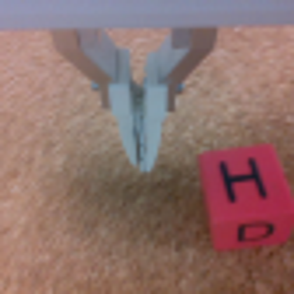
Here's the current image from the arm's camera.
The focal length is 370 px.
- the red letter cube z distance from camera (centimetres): 15.6
